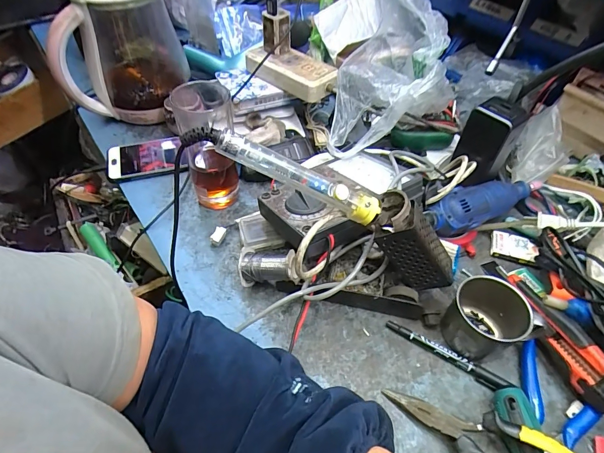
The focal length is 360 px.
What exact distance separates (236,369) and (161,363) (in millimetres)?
58

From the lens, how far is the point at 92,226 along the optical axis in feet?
1.868

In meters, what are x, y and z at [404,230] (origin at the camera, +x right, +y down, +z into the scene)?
(0.088, 0.004, 0.314)

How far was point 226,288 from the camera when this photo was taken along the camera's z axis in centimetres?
41.7

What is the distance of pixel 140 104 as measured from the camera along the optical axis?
0.565 m

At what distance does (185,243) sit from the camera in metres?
0.455

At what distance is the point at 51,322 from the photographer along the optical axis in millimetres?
215

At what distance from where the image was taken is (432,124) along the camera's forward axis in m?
0.527

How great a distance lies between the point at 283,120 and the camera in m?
0.588

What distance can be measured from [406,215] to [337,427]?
0.562 ft

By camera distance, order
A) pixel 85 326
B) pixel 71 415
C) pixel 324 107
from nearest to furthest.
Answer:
pixel 71 415
pixel 85 326
pixel 324 107

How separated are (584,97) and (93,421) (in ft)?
2.245

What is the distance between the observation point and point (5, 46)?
0.939 metres

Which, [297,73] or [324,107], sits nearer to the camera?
[297,73]

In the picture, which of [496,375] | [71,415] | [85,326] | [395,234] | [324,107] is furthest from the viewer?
[324,107]

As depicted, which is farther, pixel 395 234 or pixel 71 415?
pixel 395 234

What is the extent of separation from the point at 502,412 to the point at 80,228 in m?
0.596

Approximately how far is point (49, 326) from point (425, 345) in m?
0.328

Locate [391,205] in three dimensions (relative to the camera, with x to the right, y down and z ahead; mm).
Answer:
(83, -19, 333)

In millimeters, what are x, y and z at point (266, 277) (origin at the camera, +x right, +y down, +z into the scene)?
(-39, 55, 393)

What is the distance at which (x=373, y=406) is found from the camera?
269 millimetres

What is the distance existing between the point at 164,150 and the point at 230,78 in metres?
0.149

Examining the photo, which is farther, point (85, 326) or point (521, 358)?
point (521, 358)
